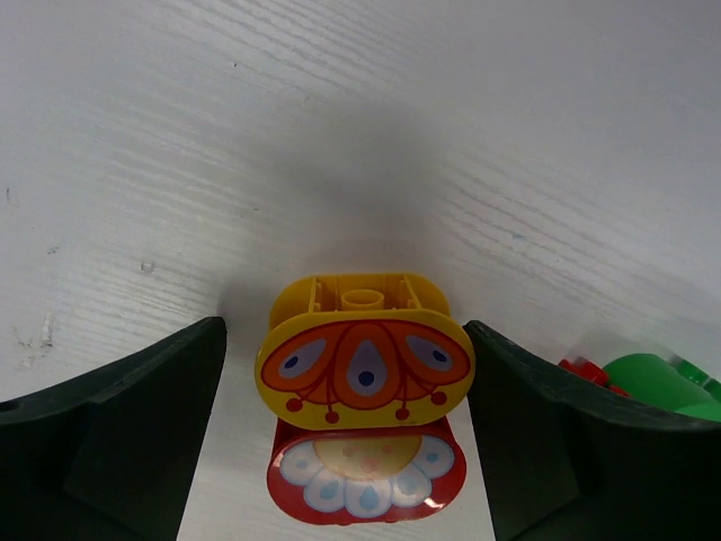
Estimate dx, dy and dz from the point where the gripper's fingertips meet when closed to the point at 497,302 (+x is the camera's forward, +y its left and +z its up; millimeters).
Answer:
(5, -55, 8)

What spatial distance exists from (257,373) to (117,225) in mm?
67

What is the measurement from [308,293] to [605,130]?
0.106 meters

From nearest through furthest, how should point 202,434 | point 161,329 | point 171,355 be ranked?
point 171,355
point 202,434
point 161,329

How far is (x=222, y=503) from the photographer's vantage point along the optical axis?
0.587 ft

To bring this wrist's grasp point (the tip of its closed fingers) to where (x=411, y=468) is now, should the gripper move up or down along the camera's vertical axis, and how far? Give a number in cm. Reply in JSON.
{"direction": "down", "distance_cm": 4.3}

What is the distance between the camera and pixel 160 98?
128mm

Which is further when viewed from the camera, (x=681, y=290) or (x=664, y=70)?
(x=681, y=290)

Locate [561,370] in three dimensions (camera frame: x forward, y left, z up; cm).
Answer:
(9.9, -4.7, -2.1)

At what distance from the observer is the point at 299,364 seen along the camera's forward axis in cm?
12.3

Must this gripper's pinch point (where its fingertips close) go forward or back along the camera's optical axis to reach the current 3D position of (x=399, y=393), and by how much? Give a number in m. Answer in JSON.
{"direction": "back", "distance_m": 0.022}

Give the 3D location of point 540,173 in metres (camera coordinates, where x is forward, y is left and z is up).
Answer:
(0.140, -0.059, 0.033)

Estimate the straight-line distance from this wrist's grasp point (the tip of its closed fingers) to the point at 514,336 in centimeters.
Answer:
6.4

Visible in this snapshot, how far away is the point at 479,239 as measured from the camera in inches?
5.78

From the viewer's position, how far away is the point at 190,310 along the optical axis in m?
0.150

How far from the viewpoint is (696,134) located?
0.138 metres

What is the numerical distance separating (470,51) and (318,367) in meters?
0.102

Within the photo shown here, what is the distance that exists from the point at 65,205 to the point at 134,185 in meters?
0.023

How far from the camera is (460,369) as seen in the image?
0.414 feet

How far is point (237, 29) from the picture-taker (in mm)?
123

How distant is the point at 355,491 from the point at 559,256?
0.103 metres

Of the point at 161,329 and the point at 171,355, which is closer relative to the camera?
the point at 171,355

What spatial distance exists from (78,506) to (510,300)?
0.134m

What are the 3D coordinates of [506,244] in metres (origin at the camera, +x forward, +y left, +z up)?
(0.148, -0.051, 0.011)

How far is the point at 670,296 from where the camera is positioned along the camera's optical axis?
6.18 inches

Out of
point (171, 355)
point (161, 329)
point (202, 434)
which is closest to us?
point (171, 355)

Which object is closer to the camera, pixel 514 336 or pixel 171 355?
pixel 171 355
